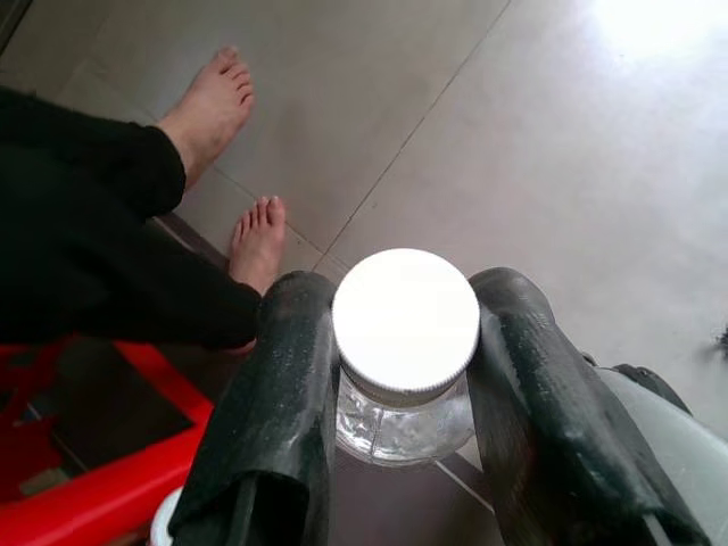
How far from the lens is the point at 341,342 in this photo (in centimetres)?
8.0

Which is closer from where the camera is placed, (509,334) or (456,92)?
(509,334)

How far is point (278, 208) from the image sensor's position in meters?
0.68

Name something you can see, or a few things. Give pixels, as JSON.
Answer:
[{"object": "white-capped glass jar", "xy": [405, 337]}]

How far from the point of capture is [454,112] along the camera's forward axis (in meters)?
0.65

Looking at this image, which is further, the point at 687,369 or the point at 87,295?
the point at 687,369

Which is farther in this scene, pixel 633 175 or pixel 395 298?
pixel 633 175

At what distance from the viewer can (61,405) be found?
0.80m

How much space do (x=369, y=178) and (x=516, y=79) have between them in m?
0.24

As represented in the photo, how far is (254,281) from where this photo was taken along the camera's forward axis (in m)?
0.64

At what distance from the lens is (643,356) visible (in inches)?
22.80

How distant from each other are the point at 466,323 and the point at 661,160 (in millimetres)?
639

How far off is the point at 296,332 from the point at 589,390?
0.04 m

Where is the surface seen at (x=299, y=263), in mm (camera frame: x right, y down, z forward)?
(-101, -15, 701)

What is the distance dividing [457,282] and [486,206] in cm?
57.2

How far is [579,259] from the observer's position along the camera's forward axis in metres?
0.60

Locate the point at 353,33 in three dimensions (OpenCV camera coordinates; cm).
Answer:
(-1.9, -36.3, 69.1)

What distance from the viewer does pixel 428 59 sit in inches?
26.05
